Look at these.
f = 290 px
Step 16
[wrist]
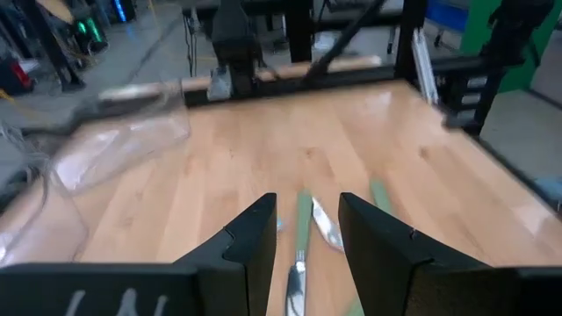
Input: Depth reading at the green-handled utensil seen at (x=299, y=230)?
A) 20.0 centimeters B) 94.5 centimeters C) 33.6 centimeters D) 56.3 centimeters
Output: C
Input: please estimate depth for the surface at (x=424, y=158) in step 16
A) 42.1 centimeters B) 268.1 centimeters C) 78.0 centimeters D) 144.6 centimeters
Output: A
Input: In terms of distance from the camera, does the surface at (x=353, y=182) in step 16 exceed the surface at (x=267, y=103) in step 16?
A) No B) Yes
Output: A
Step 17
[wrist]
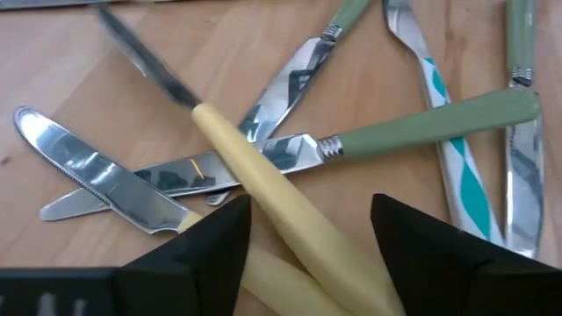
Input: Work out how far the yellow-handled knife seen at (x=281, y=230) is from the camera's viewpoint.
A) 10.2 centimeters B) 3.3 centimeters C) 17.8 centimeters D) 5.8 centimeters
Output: A
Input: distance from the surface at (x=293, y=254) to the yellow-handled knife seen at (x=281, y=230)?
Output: 1.2 centimeters.
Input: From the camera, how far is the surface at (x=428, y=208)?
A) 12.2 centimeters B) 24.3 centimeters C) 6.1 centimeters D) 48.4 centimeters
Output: A
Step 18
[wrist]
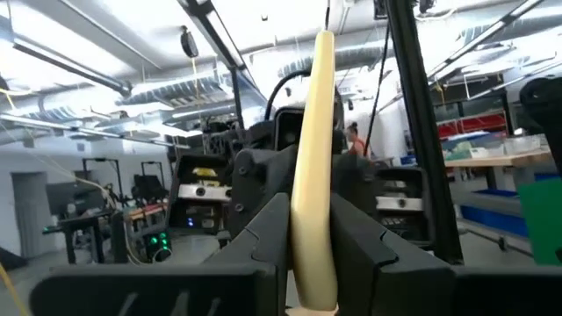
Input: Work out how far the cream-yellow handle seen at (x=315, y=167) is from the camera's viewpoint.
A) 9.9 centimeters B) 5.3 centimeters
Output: A
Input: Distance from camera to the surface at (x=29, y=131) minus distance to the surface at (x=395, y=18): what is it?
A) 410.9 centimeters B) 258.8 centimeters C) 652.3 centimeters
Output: A
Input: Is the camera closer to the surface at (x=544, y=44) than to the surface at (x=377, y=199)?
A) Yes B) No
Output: B
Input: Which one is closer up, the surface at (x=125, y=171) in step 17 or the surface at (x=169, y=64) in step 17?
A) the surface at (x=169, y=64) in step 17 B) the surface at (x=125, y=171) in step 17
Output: B
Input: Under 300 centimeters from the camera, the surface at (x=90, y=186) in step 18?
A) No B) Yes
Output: A
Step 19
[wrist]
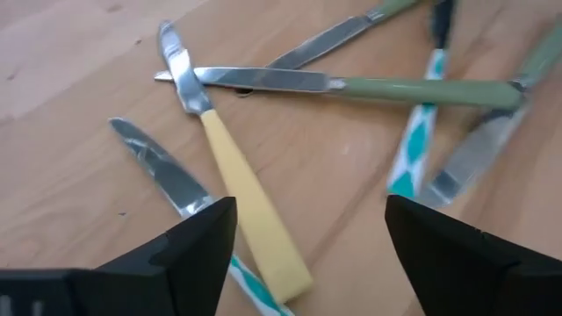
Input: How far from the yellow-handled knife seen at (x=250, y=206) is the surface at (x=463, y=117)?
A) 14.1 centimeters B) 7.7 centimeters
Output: A
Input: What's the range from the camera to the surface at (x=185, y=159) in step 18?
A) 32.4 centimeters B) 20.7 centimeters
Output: B
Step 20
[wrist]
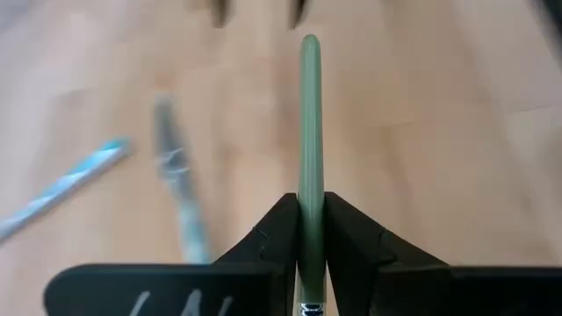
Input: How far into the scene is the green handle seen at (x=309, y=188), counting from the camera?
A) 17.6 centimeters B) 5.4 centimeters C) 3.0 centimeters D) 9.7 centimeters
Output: D
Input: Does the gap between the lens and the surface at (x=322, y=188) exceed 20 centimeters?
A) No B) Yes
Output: A
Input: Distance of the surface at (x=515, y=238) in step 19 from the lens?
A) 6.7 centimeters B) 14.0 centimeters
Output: B
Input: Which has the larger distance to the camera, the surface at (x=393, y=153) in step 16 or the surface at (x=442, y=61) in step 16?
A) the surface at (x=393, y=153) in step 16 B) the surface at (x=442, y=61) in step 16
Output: B
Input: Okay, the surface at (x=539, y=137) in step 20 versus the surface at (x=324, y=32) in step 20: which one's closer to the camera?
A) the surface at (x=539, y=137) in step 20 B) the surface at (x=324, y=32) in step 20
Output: A
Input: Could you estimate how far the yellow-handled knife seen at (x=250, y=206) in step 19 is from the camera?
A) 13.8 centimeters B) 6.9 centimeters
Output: A
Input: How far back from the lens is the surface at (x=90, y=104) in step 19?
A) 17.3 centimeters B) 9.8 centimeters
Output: A
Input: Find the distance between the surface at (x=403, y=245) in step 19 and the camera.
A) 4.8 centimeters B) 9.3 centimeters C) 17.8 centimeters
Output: B
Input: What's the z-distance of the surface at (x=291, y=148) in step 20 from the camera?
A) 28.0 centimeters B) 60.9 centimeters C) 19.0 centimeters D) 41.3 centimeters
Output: C
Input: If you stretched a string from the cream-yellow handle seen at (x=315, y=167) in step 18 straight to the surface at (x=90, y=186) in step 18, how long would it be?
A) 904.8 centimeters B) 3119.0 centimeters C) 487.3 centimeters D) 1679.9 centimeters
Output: C
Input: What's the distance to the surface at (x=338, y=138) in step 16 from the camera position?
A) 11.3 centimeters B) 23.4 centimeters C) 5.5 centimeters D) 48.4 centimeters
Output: D
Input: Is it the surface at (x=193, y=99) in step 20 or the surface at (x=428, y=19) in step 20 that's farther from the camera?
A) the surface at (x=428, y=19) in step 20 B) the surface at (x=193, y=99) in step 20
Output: B
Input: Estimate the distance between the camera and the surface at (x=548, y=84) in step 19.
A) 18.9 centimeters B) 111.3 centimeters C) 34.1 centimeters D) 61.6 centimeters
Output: A
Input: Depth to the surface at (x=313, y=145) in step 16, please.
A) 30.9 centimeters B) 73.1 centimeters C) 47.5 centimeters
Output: C
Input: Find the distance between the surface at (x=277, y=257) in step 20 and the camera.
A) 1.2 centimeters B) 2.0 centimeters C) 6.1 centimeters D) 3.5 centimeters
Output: C
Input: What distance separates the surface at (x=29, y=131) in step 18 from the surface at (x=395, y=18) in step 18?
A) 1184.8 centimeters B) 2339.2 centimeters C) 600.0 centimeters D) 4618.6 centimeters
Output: C
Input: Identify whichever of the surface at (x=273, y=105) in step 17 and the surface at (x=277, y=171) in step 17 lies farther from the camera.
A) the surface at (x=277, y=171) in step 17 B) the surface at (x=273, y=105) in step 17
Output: B
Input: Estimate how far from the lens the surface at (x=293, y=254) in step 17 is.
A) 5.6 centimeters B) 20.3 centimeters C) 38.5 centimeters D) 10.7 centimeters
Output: D
